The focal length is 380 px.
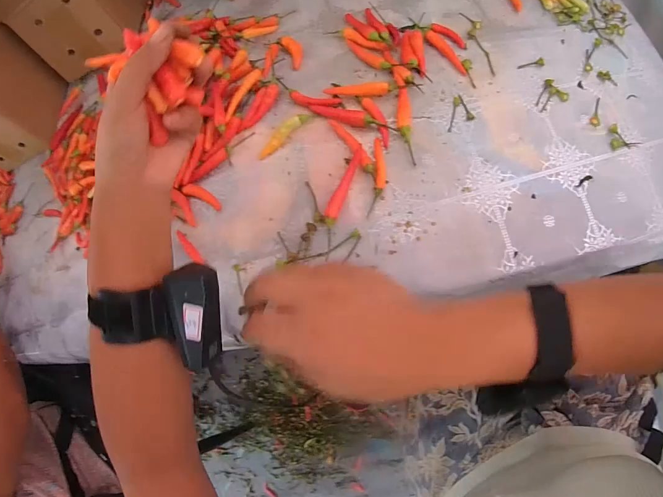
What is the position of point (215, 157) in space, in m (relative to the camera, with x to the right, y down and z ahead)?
(-0.117, -0.090, 0.362)

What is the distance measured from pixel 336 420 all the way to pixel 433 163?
0.861m

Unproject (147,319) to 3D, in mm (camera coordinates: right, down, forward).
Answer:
(-125, 47, 232)

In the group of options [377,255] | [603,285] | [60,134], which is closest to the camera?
[603,285]

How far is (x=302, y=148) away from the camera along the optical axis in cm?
35.3

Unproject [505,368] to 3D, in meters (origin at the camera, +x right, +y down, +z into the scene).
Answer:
(0.098, 0.070, 0.193)

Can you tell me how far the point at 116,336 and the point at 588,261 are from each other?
368 millimetres

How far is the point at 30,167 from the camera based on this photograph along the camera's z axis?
44.2 centimetres

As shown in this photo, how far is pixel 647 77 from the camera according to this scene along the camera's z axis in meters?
0.281

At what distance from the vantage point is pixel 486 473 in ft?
1.112

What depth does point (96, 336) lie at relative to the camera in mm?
226

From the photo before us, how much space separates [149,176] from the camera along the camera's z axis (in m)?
0.230

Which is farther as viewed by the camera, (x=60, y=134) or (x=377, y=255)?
(x=60, y=134)

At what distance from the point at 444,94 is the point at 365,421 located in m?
0.874

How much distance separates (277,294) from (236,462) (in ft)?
3.442

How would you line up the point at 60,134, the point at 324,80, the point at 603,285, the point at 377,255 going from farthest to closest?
the point at 60,134, the point at 324,80, the point at 377,255, the point at 603,285

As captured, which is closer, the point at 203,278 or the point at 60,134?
the point at 203,278

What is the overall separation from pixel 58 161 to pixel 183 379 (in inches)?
16.20

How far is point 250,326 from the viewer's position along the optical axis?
0.236 metres

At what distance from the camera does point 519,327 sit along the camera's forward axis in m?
0.195

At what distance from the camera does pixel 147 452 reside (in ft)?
0.682

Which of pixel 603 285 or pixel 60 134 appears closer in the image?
pixel 603 285

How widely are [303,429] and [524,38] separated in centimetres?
103.6
